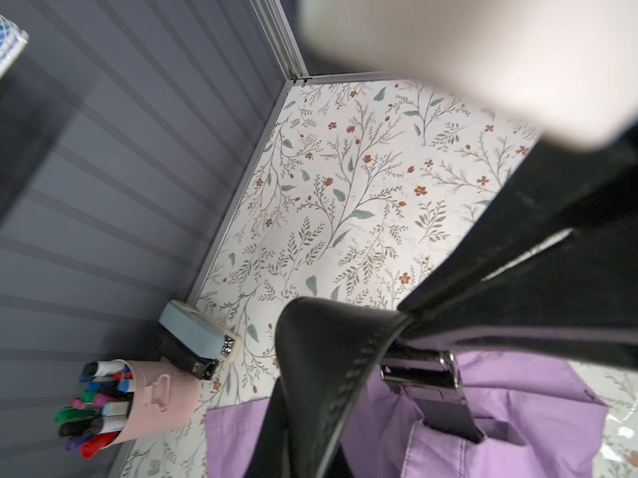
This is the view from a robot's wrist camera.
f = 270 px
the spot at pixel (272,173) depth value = 52.6 cm
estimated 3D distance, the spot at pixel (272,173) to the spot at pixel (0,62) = 37.9 cm
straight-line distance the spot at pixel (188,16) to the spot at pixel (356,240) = 42.0 cm
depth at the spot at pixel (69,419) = 29.8 cm
